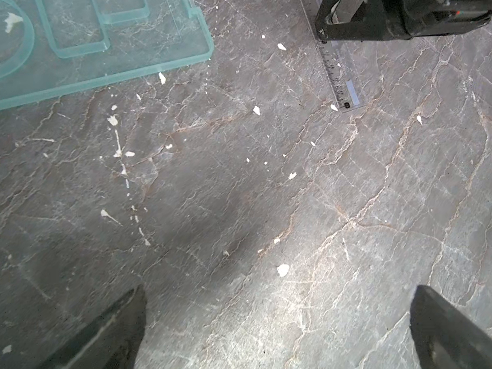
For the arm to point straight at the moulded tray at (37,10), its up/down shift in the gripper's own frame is 9 centimetres up.
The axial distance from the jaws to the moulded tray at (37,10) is 11 centimetres.
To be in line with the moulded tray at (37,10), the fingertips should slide 14 centimetres left.
